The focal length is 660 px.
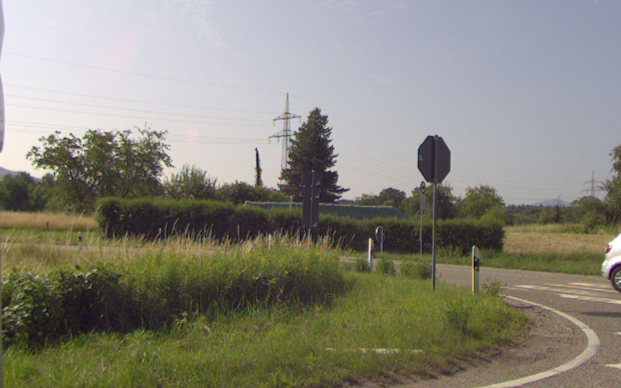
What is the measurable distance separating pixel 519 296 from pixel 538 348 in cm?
585

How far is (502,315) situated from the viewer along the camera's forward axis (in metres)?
10.2

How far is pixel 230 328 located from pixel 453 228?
2535 centimetres

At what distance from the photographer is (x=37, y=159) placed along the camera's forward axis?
55637mm

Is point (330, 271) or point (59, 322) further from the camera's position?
point (330, 271)

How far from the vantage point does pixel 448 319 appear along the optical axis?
27.9 feet

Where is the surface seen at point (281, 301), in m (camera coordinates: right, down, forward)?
(-0.42, 1.47, 9.31)

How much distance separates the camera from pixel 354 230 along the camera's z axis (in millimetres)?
33847

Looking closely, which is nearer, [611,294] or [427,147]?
[427,147]

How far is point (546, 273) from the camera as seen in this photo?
1969cm

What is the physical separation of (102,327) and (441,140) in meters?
8.26

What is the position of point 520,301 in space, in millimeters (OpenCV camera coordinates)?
(4085, 2023, 13142)

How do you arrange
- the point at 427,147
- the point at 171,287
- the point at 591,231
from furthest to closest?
the point at 591,231 > the point at 427,147 > the point at 171,287

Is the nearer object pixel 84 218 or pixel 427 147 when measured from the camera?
pixel 427 147

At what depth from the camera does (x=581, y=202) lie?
63.1 m

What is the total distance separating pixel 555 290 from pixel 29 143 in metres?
50.4

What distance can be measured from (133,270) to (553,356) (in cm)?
499

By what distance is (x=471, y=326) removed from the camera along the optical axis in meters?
8.73

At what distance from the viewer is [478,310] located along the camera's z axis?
991cm

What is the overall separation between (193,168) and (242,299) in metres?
50.5

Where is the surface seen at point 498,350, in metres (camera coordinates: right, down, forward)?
(2.17, 1.75, 7.72)

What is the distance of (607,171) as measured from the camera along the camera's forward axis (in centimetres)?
6601

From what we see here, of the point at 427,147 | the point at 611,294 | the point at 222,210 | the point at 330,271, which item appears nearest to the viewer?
the point at 330,271
